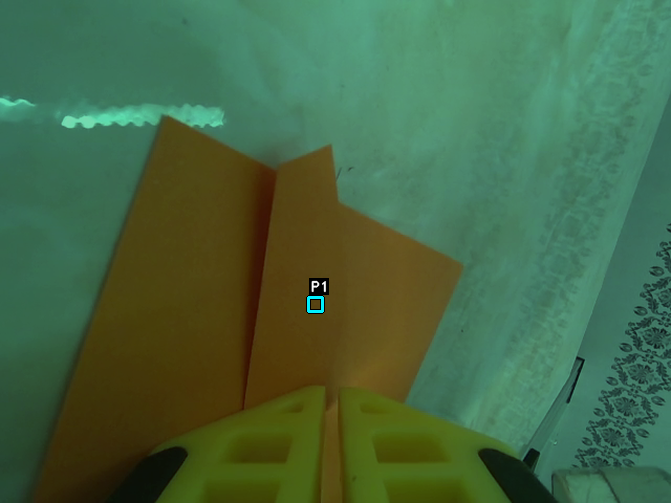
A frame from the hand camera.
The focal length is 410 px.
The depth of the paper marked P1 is 8 centimetres.
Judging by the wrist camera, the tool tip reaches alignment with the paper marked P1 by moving up.
